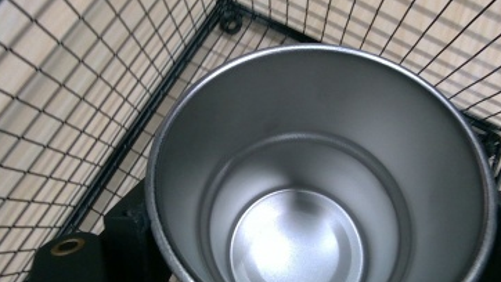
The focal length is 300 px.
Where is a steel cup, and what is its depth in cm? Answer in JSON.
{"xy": [317, 196], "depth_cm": 12.2}
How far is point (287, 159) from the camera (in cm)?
11.3
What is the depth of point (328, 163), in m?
0.11
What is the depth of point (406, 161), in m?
0.09
